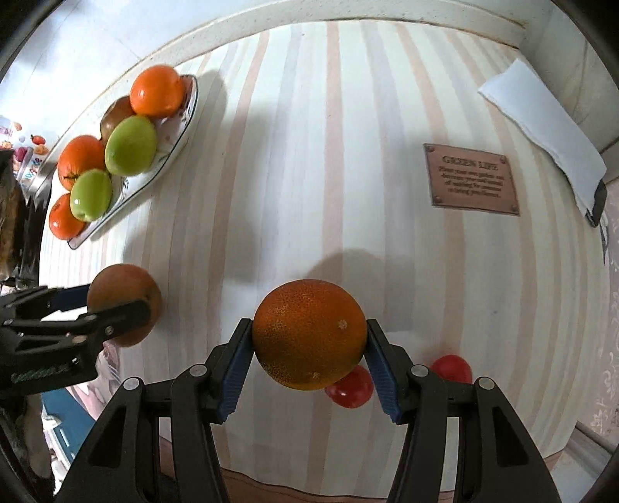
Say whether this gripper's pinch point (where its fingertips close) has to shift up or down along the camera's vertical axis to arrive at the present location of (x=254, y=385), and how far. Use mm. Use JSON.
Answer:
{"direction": "down", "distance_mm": 44}

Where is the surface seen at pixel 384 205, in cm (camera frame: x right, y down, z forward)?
(4.5, -3.3, 13.3)

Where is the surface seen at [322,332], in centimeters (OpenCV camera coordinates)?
(0.6, 2.7, 8.9)

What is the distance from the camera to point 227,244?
154 millimetres

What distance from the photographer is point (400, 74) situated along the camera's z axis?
0.138m

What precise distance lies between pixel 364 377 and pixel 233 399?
0.074 metres

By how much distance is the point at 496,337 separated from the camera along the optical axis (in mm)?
109

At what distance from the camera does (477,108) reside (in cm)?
12.1

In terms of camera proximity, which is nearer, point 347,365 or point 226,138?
point 347,365

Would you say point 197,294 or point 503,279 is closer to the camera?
point 503,279

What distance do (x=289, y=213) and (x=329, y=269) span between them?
0.043 metres

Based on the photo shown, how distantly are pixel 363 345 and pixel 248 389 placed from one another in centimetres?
9.1

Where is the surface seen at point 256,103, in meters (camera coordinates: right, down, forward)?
(-0.043, -0.132, 0.164)

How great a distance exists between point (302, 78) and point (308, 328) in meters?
0.192

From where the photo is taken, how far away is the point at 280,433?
0.437ft

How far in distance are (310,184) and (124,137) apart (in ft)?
0.507

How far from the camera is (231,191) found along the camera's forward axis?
0.158 m

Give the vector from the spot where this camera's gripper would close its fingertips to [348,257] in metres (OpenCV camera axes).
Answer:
(0.022, -0.040, 0.006)

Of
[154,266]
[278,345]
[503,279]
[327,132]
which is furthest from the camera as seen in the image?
[154,266]

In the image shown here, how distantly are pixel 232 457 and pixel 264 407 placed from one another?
69 mm

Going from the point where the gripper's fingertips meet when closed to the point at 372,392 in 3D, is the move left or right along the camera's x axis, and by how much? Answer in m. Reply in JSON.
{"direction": "right", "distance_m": 0.035}

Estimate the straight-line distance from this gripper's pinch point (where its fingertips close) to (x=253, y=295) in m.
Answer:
0.042

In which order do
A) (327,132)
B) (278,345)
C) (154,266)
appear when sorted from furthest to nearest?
1. (154,266)
2. (327,132)
3. (278,345)

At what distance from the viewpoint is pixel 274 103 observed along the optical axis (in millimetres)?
160

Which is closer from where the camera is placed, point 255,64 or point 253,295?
point 253,295

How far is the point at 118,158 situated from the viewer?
13.4cm

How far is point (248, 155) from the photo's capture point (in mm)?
159
